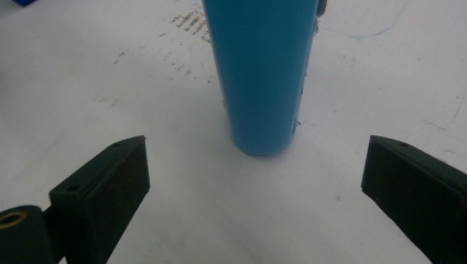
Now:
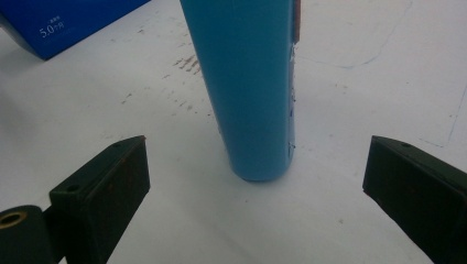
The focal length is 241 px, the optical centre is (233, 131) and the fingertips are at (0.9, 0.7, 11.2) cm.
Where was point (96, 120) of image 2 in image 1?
[87, 82]
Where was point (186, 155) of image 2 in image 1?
[185, 125]
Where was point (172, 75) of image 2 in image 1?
[169, 34]
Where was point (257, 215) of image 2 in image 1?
[256, 190]
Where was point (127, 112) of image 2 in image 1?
[120, 74]
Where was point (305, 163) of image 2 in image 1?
[307, 138]
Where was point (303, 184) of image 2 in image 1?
[303, 162]
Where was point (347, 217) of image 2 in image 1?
[344, 194]
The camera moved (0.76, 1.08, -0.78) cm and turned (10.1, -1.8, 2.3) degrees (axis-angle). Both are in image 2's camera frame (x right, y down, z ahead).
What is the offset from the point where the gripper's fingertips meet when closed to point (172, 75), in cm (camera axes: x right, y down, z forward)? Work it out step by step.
Same point in image 1: (169, 34)
Lens distortion: small
Corrected for the turn = (169, 34) rotated by (-10.1, 1.8, -2.3) degrees = (177, 83)
Shift in y = 83 − 75 = 8 px, too small to triangulate
Depth ≈ 29.6 cm
Right of the camera = (x − centre x) × depth ÷ focal length = (172 − 233) × 29.6 ÷ 241 = -7.5 cm
Down from the camera = (y − centre y) × depth ÷ focal length = (75 − 131) × 29.6 ÷ 241 = -6.9 cm
Offset = (right, down, depth) − fingertips = (-7.5, -6.9, 29.6) − (0.9, 0.7, 11.2) = (-8.4, -7.6, 18.4) cm
Would the fingertips close on that exact spot? no
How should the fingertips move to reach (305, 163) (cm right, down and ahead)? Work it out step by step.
Same point in image 1: (307, 138)
Lens distortion: small
Corrected for the turn = (307, 138) rotated by (-10.1, 1.8, -2.3) degrees = (318, 178)
Shift in y = 178 − 163 = 15 px
Pixels from centre = 178 − 131 = 47 px
Depth = (focal length × move down − pixels from centre × move ahead) ÷ shift = (241 × 1.08 − 47 × (-0.78)) ÷ 15 = (260.28 − (-36.66)) ÷ 15 = 296.94 ÷ 15 = 19.8 cm
Right of the camera = (x − centre x) × depth ÷ focal length = (305 − 233) × 19.8 ÷ 241 = 5.9 cm
Down from the camera = (y − centre y) × depth ÷ focal length = (163 − 131) × 19.8 ÷ 241 = 2.6 cm
Offset = (right, down, depth) − fingertips = (5.9, 2.6, 19.8) − (0.9, 0.7, 11.2) = (5.0, 1.9, 8.6) cm
Would the fingertips close on that exact spot? no
